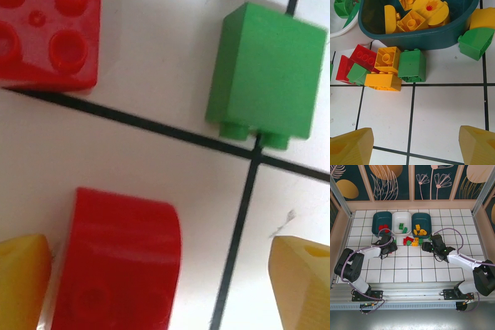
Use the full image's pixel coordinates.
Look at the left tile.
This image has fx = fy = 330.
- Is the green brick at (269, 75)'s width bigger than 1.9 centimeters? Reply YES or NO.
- YES
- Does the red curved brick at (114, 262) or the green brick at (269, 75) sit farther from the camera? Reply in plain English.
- That would be the green brick.
